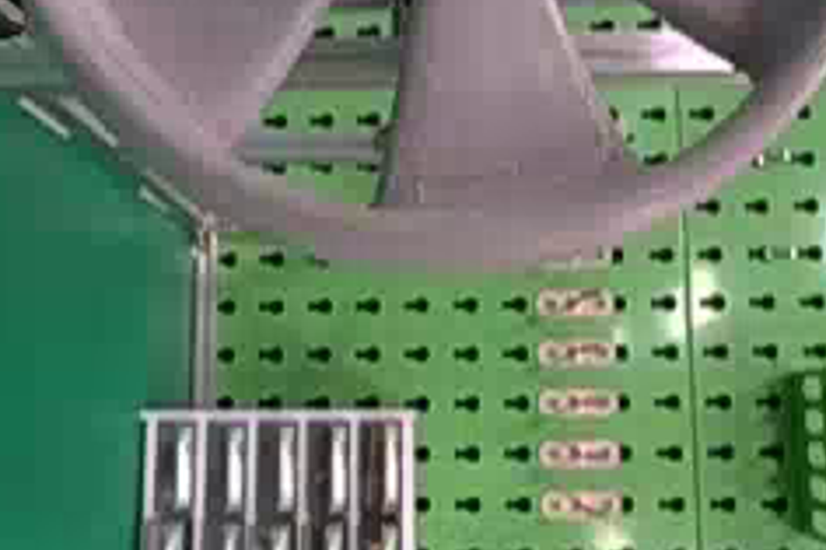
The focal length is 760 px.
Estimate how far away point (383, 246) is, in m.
0.22
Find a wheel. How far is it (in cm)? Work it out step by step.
Location: (484, 236)
Edge pixels: (78, 82), (820, 82)
Size in the image = 820 - 78 = 742 px
Physical size: about 22.3 cm
Depth = focal length * physical size / size in the image = 760 * 22.3 / 742 = 22.8 cm
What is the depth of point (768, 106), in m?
0.23
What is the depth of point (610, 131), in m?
0.25
